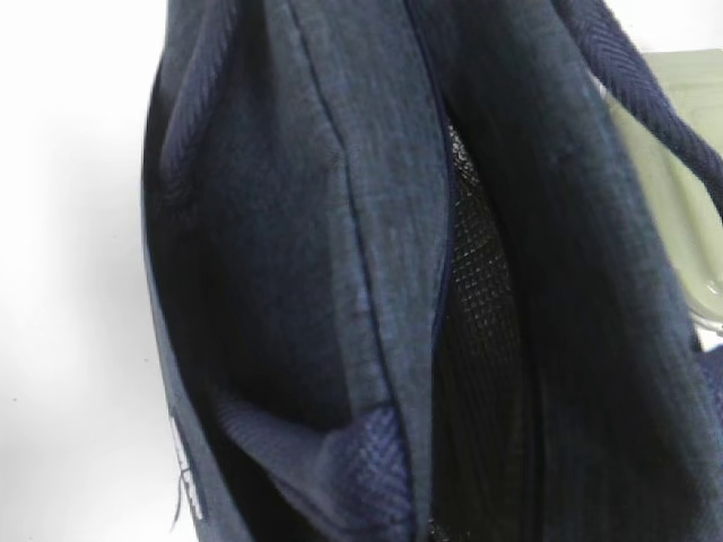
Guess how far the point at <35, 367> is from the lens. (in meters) 0.301 meters
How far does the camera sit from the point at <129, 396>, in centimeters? 30.2 centimeters
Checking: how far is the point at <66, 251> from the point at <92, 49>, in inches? 4.7 inches
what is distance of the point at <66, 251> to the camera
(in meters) 0.310 meters
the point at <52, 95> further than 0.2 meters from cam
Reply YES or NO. YES
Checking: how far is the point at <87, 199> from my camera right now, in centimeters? 31.3 centimeters
